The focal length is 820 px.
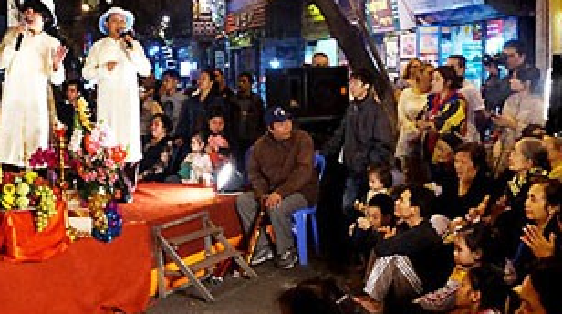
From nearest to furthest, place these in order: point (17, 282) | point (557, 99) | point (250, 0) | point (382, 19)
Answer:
point (17, 282), point (557, 99), point (382, 19), point (250, 0)

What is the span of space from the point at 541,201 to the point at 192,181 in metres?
5.86

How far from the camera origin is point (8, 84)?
26.4ft

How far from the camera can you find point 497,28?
18270 mm

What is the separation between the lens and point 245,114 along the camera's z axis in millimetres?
11216

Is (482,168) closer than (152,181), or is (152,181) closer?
(482,168)

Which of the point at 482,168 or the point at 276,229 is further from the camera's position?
the point at 276,229

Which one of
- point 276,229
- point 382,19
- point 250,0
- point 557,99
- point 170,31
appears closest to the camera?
point 557,99

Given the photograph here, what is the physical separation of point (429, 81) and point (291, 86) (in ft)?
13.3

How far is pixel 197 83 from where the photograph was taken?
38.0ft

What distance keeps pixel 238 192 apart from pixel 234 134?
1662 millimetres

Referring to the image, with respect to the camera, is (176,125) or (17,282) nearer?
(17,282)

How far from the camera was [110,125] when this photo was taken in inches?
363

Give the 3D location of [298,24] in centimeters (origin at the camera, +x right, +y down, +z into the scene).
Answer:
(52, -418, 2605)

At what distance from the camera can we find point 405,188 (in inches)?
272

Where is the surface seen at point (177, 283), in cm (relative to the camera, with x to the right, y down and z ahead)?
(-103, 126, 814)

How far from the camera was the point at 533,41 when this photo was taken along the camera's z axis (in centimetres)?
1737

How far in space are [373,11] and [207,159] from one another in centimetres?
1274

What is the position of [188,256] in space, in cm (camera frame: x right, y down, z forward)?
(-95, 101, 838)

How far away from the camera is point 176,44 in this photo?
36516 mm

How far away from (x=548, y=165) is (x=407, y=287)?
154cm

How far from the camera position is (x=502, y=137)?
10.0 m

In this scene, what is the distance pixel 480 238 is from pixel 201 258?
3.25 metres
